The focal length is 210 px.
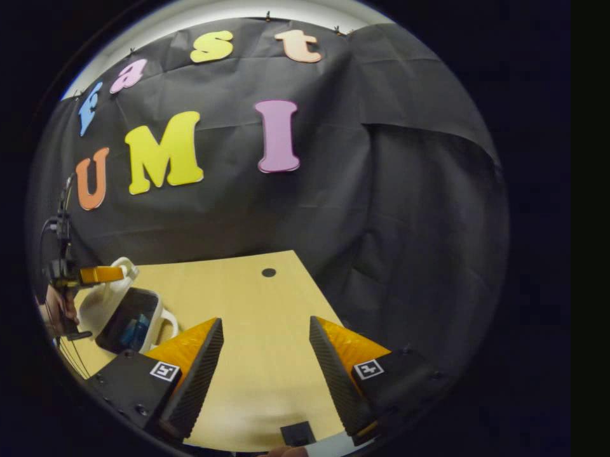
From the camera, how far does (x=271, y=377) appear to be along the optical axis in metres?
0.307

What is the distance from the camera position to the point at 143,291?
434 millimetres

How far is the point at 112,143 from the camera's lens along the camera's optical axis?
0.466 metres

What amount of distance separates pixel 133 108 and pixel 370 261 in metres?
1.452

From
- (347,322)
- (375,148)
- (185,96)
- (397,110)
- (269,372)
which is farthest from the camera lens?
(347,322)

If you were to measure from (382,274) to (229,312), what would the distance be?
30.87 inches

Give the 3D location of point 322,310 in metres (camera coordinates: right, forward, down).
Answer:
(0.059, 0.531, 0.268)

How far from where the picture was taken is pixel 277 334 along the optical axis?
1.428 ft

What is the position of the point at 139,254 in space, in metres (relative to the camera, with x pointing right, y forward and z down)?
(-0.743, 0.663, 0.134)

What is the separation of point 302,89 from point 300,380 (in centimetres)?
109.7

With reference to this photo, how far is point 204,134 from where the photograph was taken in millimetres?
607

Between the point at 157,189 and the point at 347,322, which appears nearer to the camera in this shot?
the point at 157,189

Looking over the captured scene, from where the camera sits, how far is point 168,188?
63.3 centimetres

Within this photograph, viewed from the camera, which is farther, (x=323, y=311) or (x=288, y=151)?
(x=288, y=151)

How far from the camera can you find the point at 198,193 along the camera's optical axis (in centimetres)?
67.1

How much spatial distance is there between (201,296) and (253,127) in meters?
0.716

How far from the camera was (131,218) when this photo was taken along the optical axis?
60.6 cm

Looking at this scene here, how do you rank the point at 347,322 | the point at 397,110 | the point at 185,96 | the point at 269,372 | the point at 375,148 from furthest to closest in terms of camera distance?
the point at 347,322 → the point at 375,148 → the point at 397,110 → the point at 185,96 → the point at 269,372

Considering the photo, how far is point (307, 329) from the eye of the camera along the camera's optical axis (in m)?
0.459

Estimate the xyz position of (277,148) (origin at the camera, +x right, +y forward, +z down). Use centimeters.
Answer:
(-9.2, 70.0, -35.0)

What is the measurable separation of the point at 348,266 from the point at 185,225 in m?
0.847

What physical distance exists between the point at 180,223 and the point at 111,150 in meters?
0.538

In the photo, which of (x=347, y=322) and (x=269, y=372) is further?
(x=347, y=322)
